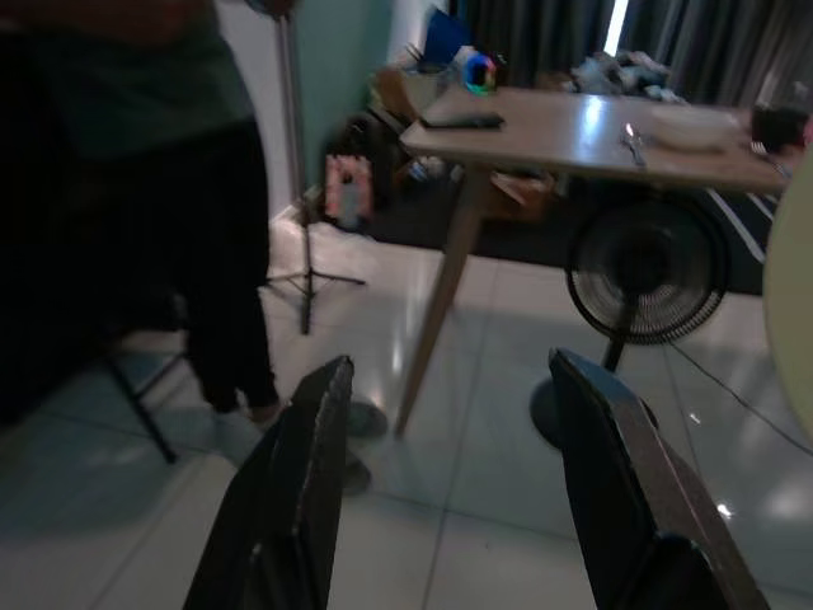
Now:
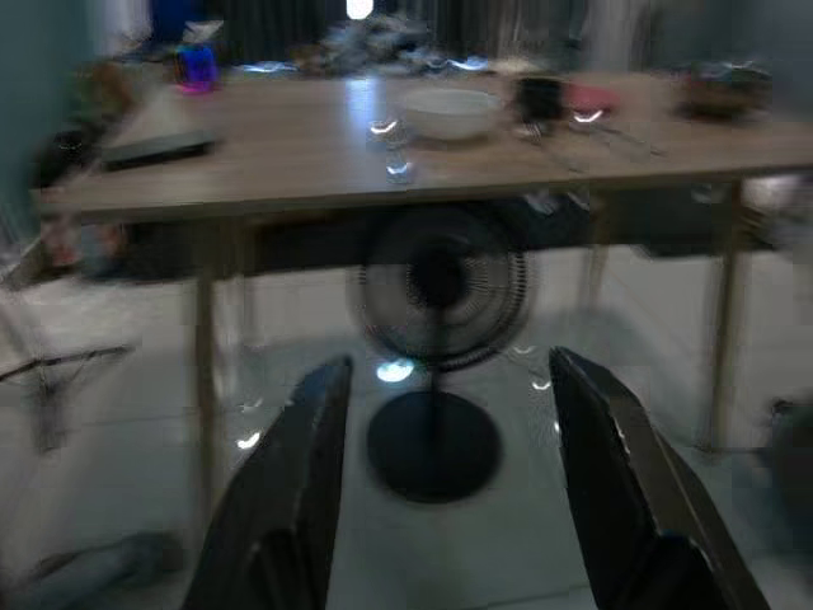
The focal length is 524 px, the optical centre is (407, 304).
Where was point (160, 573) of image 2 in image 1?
[367, 435]
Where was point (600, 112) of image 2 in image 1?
out of view
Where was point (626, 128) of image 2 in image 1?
out of view
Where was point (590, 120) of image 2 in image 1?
out of view
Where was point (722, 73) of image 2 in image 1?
out of view
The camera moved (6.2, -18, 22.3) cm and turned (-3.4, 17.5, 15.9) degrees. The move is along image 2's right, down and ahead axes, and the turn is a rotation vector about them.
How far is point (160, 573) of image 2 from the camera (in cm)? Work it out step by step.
Match in image 1: (367, 435)
Lens distortion: small
With the camera's turn undone = (367, 435) rotated by (3.4, -17.5, -15.9) degrees = (237, 439)
Shift in y = 439 - 573 = -134 px
Pixels from centre = 439 - 304 = 135 px
Depth = (focal length · move down - pixels from centre · move ahead) / shift = (524 · (-18) - 135 · 22.3) / (-134) = (-9432 - 3010.5) / (-134) = -12442.5 / (-134) = 92.9 cm
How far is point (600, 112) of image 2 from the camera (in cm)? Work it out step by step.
Match in image 1: out of view, so can't triangulate
Estimated depth ≈ 88.1 cm
